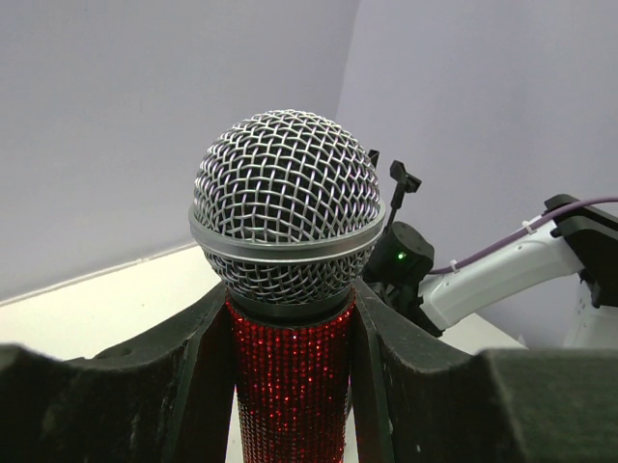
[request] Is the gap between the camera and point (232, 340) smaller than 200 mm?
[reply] yes
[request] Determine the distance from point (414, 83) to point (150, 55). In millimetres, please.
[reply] About 566 mm apart.
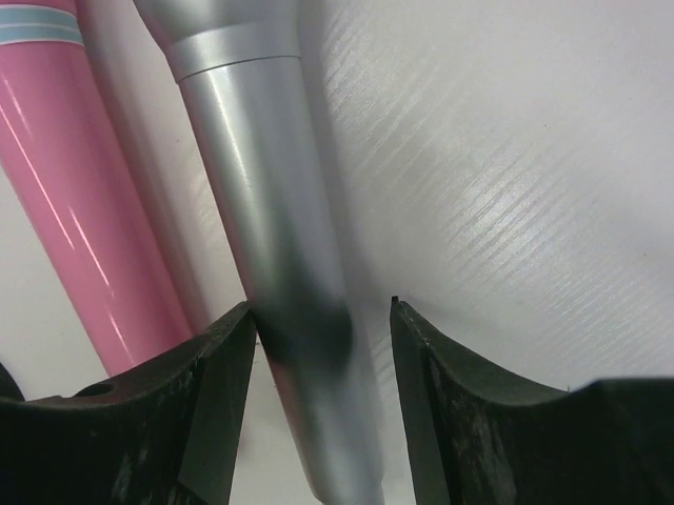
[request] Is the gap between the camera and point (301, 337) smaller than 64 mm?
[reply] no
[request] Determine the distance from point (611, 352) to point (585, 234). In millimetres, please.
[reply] About 48 mm apart.
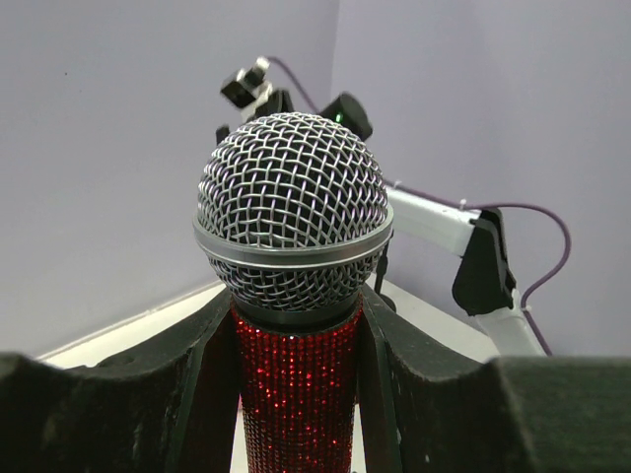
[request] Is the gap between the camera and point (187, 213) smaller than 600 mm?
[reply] no
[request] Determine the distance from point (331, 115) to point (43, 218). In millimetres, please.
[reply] About 513 mm apart.
